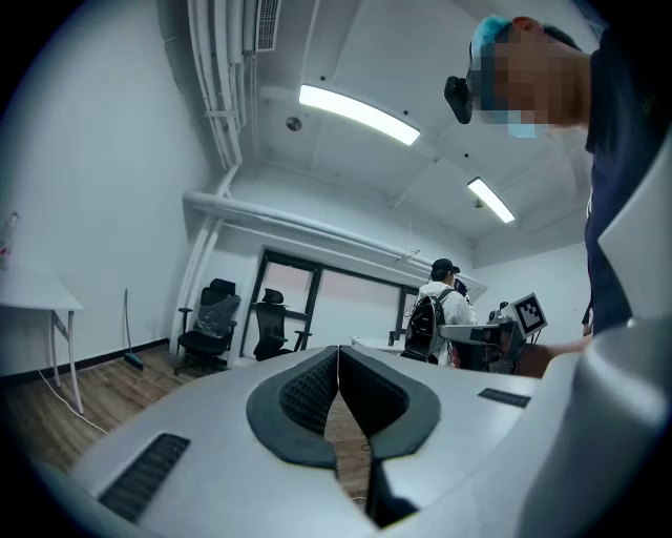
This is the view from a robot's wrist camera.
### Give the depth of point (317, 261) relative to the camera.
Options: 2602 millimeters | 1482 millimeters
2602 millimeters

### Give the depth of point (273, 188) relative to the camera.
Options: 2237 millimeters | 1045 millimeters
2237 millimeters

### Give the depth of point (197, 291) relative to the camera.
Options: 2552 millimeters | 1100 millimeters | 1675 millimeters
1675 millimeters

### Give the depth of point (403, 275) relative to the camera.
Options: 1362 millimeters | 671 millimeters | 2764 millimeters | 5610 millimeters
2764 millimeters

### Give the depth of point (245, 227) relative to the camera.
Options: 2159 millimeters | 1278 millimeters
2159 millimeters

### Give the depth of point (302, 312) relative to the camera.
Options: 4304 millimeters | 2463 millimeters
2463 millimeters

